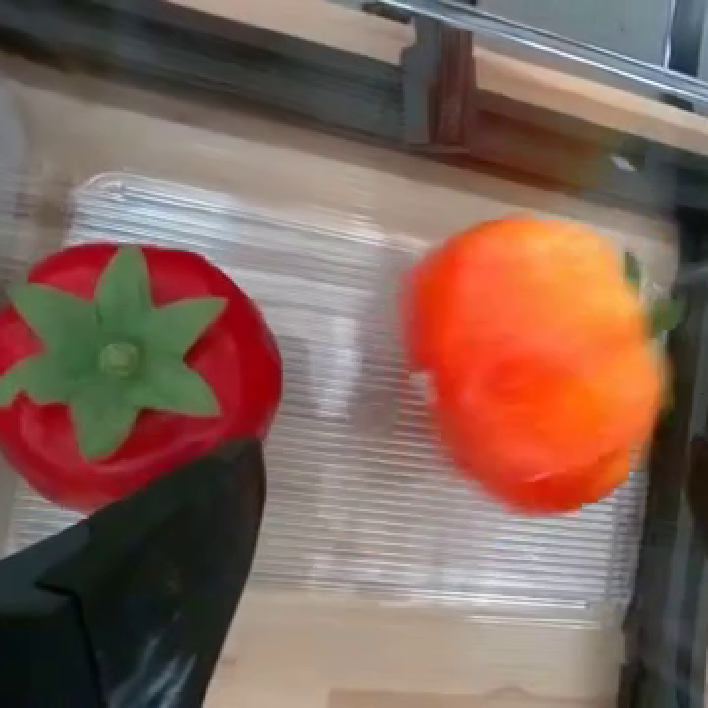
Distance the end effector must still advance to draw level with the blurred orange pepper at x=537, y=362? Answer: Roughly 0.057 meters ahead of the tips.
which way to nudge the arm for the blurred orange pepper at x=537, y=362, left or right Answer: The answer is right.
